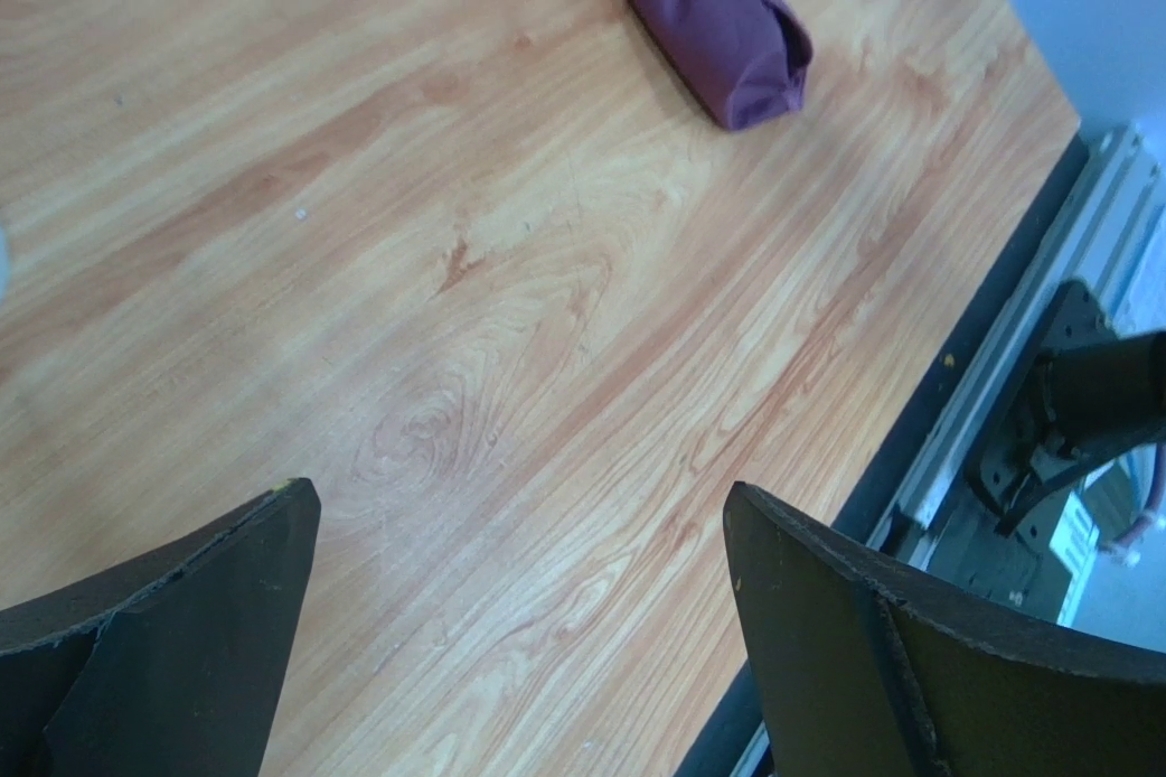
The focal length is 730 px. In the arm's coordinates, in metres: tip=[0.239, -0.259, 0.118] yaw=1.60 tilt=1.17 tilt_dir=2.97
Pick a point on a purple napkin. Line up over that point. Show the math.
Purple napkin: at (734, 43)
Going straight down, the gripper lands at: (380, 537)
Gap right in the picture ≈ 0.142 m
Gap up in the picture ≈ 0.227 m
Picture right, in the arm's axes = (cos(yaw), sin(yaw)) = (cos(1.60), sin(1.60)) = (-0.029, 1.000)
Picture up, in the arm's axes = (-sin(yaw), cos(yaw)) = (-1.000, -0.029)
Move = gap right × picture right + gap up × picture up = 0.142 × (-0.029, 1.000) + 0.227 × (-1.000, -0.029) = (-0.231, 0.135) m
Goal = tip + move = (0.239, -0.259) + (-0.231, 0.135) = (0.008, -0.124) m
Length of the move = √((-0.231)² + 0.135²) = 0.268 m
Lined up before the move (within 0.02 m)? 0.268 ≥ 0.02, so no
